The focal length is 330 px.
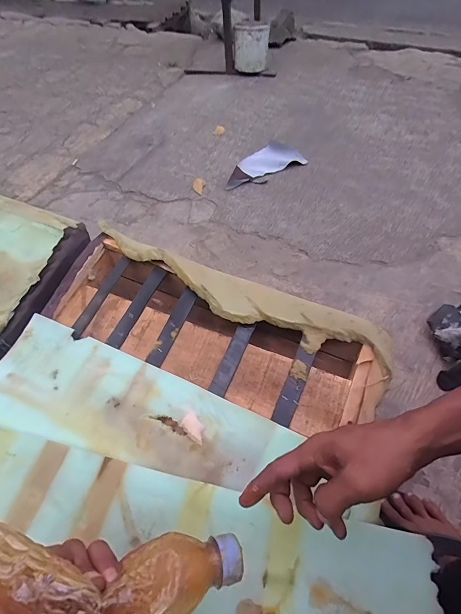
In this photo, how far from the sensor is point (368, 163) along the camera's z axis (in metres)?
1.116

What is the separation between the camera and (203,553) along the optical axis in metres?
0.245

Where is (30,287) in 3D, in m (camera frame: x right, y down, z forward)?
(-0.376, -0.037, 0.618)

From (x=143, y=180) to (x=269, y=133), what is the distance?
1.779 ft

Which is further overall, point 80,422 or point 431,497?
point 431,497

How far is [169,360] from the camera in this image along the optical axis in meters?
0.536

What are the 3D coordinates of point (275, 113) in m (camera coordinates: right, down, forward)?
(0.188, -0.813, 1.378)

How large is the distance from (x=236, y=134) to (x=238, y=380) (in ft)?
3.579

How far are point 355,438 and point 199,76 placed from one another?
1882mm

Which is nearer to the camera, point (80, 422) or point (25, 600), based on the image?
point (25, 600)

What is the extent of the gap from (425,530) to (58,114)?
6.010 feet

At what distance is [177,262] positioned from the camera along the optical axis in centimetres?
57.0

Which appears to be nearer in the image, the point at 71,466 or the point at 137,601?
the point at 137,601

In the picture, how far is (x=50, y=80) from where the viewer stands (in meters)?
1.653

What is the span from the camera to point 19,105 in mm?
1480

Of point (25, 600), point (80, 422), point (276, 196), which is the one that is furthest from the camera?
point (276, 196)

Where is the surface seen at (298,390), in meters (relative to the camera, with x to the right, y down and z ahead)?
(0.101, 0.124, 0.486)

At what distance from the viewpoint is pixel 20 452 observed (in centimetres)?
42.6

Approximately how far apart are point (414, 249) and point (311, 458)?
2.543 feet

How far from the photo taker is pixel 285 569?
0.347 m

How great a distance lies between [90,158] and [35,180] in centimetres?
21.1

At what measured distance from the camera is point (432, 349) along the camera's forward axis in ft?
2.295

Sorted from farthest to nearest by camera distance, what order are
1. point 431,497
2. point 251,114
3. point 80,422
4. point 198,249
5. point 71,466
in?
point 251,114 > point 198,249 > point 431,497 > point 80,422 > point 71,466
